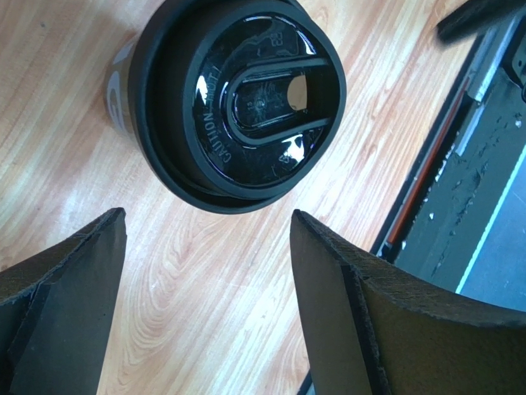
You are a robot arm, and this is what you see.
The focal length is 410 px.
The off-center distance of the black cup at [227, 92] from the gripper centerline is 0.6 centimeters right.
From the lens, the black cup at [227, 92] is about 13.6 centimeters away.
